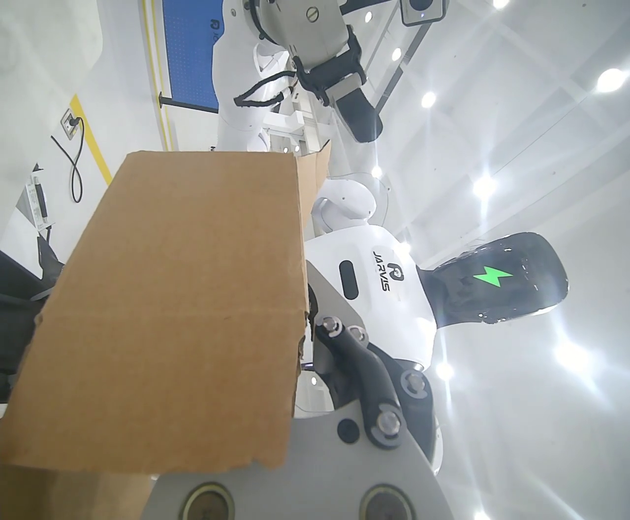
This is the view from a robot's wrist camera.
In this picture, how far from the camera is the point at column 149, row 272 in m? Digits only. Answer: 0.06
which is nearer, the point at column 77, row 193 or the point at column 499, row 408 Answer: point at column 77, row 193
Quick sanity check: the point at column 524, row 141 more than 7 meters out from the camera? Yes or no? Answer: No.
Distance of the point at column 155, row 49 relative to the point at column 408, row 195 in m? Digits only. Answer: 4.43
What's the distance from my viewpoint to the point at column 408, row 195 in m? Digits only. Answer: 4.62
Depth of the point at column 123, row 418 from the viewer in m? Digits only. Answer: 0.05
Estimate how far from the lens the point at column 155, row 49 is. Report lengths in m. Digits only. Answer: 2.30
